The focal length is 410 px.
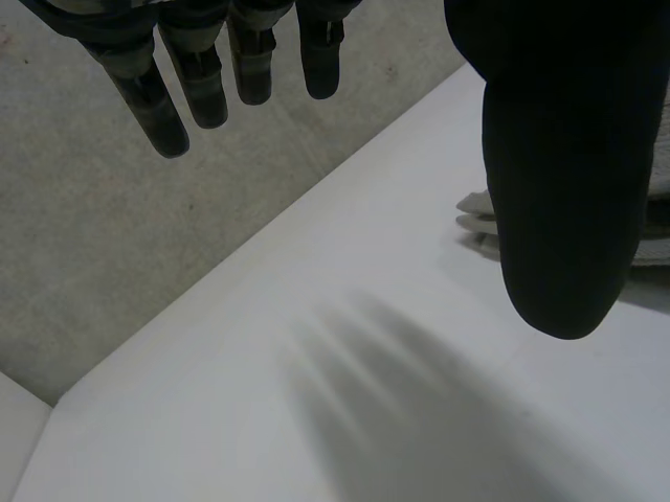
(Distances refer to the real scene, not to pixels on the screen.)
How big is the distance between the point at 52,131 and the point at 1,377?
356 mm

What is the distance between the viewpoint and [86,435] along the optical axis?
1.578 ft

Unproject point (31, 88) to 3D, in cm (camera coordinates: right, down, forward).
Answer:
(-40.5, -22.2, 54.3)

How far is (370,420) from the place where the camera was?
267 millimetres

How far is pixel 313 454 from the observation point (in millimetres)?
274

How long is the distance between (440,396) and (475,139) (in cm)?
37.9

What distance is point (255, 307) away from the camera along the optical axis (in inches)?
19.70

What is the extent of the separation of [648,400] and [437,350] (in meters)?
0.122

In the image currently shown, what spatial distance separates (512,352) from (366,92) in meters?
0.594

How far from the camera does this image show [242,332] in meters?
0.473

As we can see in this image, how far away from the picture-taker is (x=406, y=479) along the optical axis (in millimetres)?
220

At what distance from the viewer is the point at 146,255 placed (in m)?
0.641

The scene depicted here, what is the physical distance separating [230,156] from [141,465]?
45.2cm

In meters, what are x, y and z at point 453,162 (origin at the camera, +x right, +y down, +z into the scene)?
(0.146, -0.114, 0.510)

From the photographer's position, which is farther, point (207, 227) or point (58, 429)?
point (207, 227)

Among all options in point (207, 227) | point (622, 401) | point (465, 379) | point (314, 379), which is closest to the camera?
point (622, 401)

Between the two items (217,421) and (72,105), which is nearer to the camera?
(217,421)

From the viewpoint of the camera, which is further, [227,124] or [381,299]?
[227,124]

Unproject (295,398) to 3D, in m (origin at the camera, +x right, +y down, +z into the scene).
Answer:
(-0.033, 0.117, 0.331)

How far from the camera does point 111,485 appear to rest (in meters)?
0.379

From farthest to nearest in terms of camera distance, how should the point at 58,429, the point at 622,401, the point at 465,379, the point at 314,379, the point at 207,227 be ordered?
the point at 207,227, the point at 58,429, the point at 314,379, the point at 465,379, the point at 622,401

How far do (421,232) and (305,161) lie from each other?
344mm

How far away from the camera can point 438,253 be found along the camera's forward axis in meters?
0.378
